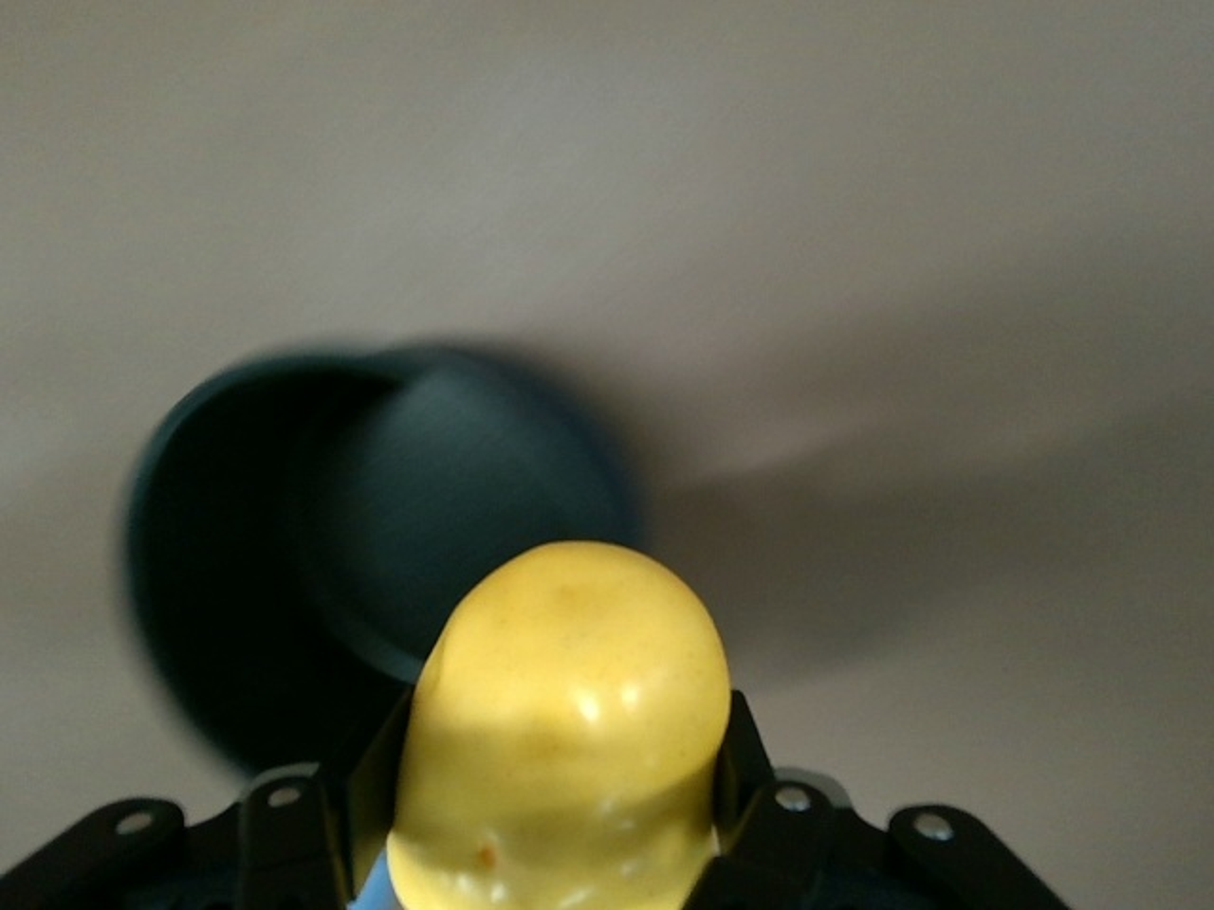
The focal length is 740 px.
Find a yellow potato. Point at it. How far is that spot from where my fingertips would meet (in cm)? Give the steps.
Where the fingertips would meet: at (563, 725), depth ≈ 16.4 cm
Yellow potato: at (562, 751), depth ≈ 13.6 cm
Ahead = object depth - fingertip depth = 13.6 - 16.4 = -2.8 cm
Right of the fingertips ≈ 0.2 cm
Down from the fingertips ≈ -0.5 cm
Distance = √(ahead² + right² + down²) = √((-2.8)² + 0.2² + (-0.5)²) = 2.9 cm
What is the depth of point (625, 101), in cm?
25.9
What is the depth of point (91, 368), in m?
0.319
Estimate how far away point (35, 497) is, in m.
0.341
